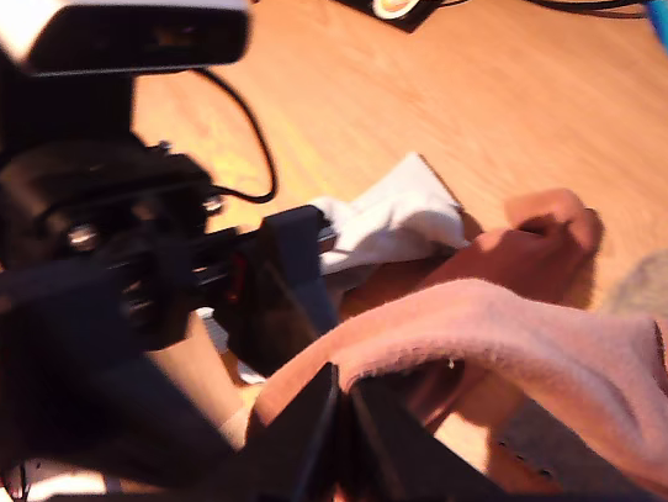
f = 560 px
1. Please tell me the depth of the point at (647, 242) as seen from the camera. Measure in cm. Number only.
37.8
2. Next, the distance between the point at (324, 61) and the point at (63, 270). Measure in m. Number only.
0.484
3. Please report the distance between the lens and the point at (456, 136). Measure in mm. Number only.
473
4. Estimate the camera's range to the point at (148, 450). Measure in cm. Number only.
12.7
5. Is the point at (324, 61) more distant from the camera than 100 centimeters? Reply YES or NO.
NO
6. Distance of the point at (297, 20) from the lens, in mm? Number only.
612
